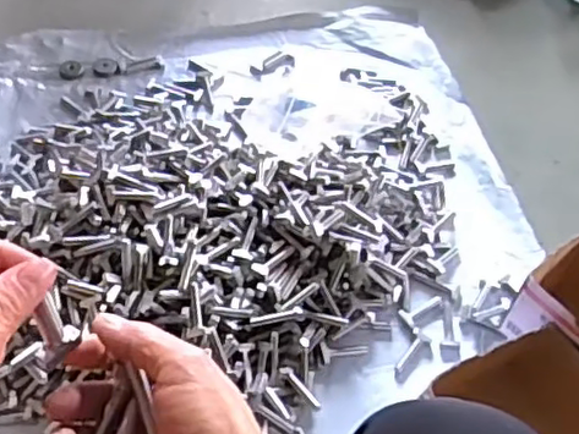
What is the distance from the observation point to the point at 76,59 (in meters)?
0.995

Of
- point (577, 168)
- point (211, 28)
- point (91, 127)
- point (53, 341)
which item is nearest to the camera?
point (53, 341)

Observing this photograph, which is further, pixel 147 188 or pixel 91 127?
pixel 91 127

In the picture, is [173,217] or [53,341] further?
[173,217]

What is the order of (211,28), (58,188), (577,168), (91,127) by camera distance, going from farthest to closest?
(211,28), (577,168), (91,127), (58,188)

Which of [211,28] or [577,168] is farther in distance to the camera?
[211,28]

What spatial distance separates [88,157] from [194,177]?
121 mm

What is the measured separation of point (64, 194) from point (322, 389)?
1.103 ft

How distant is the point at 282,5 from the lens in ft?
3.697

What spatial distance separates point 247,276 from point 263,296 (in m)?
0.028

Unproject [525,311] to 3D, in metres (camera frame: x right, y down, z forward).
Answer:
(0.236, 0.093, 0.750)

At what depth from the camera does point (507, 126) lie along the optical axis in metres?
1.032

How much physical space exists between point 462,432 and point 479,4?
949 mm

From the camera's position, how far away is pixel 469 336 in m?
0.809

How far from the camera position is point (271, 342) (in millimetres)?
748

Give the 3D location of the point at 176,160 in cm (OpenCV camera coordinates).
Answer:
(-12.6, -6.3, 81.9)

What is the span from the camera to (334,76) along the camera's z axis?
1027 mm

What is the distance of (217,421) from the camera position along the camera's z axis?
0.967 ft

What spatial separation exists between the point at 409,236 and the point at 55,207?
396 mm

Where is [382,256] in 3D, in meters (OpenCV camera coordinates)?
(0.103, 0.043, 0.824)

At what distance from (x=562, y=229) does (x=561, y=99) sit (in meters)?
0.233

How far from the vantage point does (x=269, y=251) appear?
790 millimetres

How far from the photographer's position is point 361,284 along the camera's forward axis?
807 millimetres
